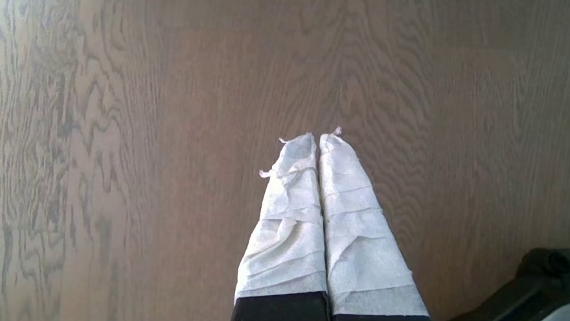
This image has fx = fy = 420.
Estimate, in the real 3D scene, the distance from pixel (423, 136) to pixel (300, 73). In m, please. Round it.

0.19 metres

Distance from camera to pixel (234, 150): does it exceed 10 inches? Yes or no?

Yes

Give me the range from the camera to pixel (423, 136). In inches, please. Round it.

24 inches

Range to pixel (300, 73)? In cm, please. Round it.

60 centimetres

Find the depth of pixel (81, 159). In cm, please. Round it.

60 centimetres

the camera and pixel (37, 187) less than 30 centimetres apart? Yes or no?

No

